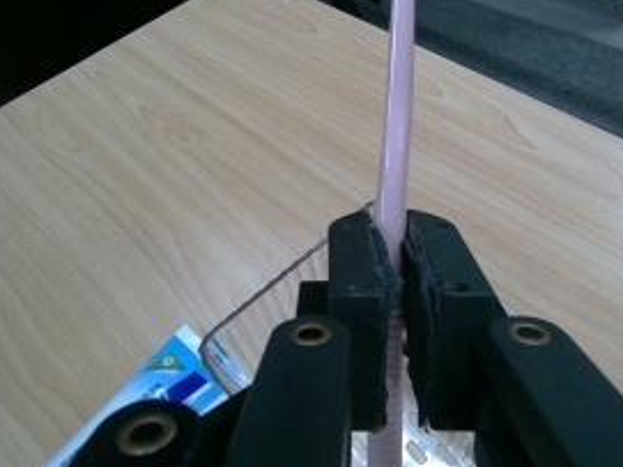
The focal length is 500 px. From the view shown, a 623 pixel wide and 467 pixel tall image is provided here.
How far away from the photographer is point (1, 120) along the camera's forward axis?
44.5 cm

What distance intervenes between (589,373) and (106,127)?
0.43 metres

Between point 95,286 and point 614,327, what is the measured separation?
1.036ft

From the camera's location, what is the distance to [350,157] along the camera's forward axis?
36.6 cm

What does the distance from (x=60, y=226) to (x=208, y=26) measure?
24.3cm

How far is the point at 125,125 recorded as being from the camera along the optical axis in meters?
0.42

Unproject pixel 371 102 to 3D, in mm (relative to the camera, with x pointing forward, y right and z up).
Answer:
(396, 48, 105)

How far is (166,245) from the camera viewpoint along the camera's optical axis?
0.34 m

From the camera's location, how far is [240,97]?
1.380 feet

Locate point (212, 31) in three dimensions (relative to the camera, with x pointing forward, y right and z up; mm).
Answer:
(481, -94, 194)

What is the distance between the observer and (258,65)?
0.44 m

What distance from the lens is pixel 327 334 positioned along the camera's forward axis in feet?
0.24

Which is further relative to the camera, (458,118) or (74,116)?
(74,116)

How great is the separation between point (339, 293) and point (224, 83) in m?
0.39

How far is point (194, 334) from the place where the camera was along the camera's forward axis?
292 mm

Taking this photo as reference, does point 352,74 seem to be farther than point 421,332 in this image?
Yes

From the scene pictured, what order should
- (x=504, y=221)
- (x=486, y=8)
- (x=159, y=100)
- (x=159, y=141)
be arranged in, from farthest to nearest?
(x=486, y=8) → (x=159, y=100) → (x=159, y=141) → (x=504, y=221)
